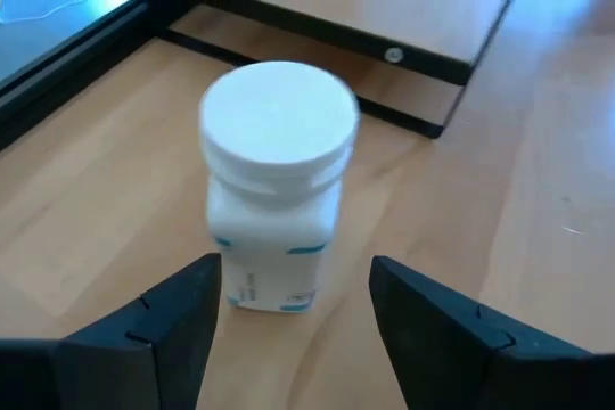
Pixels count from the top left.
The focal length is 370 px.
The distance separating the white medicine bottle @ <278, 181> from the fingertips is 3.6 cm.
